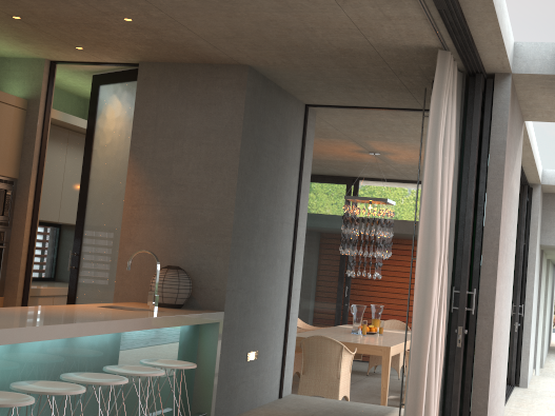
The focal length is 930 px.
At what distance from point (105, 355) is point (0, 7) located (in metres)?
2.57

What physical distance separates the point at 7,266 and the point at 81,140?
194 cm

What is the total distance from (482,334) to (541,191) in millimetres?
9119

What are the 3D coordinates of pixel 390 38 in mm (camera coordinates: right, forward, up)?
(782, 6385, 1176)

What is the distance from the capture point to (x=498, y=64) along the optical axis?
6852 mm

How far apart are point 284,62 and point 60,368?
317cm

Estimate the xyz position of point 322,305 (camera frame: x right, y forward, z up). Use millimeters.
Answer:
(814, 16670, -1743)

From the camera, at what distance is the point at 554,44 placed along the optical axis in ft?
23.0

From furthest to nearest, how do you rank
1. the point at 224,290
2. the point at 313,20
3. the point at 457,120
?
1. the point at 224,290
2. the point at 457,120
3. the point at 313,20

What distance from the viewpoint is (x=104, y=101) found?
870 cm

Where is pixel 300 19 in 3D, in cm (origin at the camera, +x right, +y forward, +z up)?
(15, 612, 125)

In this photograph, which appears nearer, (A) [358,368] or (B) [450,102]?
(B) [450,102]

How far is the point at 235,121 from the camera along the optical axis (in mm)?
7744

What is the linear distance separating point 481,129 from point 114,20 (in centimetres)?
299

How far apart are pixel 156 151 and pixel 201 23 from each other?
5.65 ft

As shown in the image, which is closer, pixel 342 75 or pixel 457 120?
pixel 457 120

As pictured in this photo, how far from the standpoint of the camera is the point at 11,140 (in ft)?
26.8

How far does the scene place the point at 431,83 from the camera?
7.79m

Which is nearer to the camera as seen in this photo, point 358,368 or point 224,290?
point 224,290

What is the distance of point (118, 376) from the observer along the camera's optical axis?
5.37 m

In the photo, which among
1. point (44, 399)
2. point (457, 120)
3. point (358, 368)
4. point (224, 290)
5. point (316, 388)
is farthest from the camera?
point (358, 368)

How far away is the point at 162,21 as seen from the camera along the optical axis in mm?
6548

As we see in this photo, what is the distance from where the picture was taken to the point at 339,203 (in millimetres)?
16728
